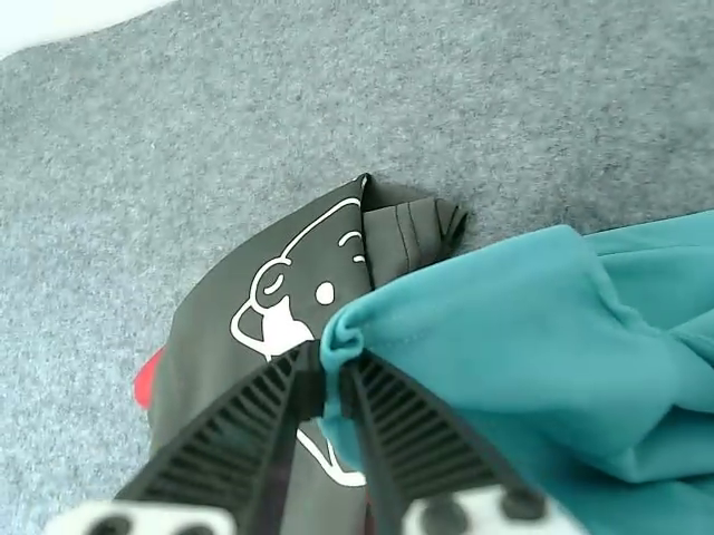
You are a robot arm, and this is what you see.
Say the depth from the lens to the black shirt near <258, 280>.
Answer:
roughly 24.7 cm
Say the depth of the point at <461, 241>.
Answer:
roughly 27.5 cm
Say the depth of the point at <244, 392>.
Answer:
roughly 10.8 cm
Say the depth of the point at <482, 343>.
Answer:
roughly 15.3 cm
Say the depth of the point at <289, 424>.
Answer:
roughly 10.7 cm
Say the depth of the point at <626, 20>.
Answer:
roughly 27.6 cm
